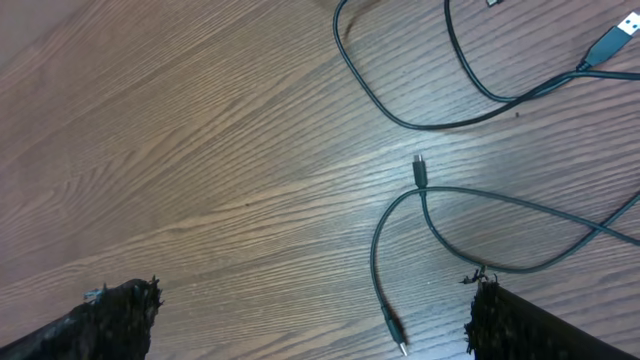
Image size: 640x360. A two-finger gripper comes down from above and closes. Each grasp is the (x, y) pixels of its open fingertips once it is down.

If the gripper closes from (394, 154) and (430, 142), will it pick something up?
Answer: No

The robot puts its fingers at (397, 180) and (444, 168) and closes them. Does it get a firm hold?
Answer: Yes

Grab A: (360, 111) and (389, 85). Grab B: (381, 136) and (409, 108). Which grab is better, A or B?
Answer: A

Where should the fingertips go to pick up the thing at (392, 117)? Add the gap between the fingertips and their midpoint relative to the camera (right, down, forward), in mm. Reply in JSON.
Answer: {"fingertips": [[352, 92], [374, 76]], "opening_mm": 28, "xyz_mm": [49, -99, 343]}

